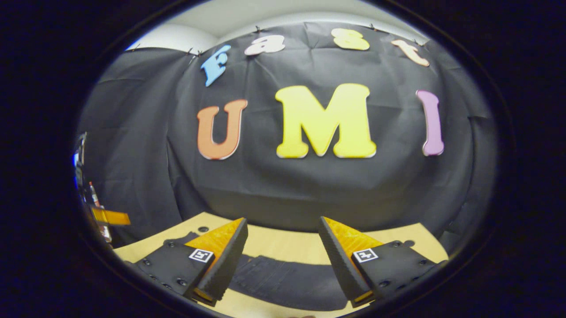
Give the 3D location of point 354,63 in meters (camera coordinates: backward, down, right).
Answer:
(-0.419, -0.497, 0.313)

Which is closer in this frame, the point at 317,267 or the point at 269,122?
the point at 317,267

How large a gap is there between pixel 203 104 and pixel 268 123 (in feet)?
1.36

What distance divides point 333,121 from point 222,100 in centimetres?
53.9

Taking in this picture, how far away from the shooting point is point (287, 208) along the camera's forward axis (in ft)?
1.78

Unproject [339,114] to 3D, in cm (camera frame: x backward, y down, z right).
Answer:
(-44.8, -19.4, 19.5)

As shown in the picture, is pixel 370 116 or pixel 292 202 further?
pixel 292 202

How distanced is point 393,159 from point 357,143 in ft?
0.52

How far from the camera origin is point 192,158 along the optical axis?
64.6 cm

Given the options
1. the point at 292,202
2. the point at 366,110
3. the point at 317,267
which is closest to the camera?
the point at 317,267

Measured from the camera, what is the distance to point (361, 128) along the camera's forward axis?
0.43 meters

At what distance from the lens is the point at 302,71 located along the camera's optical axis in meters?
0.49

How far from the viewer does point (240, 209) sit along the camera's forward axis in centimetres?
60.4

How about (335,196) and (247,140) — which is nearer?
(335,196)

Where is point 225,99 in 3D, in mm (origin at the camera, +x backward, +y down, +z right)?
(-601, -359, -291)

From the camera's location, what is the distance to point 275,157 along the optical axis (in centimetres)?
53.0

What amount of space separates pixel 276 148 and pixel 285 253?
18.48 inches

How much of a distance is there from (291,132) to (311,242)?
51.6 cm

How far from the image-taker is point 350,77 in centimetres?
42.9

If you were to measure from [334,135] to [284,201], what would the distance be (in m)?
0.34

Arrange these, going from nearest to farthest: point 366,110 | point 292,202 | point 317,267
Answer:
1. point 317,267
2. point 366,110
3. point 292,202

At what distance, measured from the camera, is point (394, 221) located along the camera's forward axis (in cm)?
44.5

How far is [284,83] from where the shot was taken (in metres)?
0.51
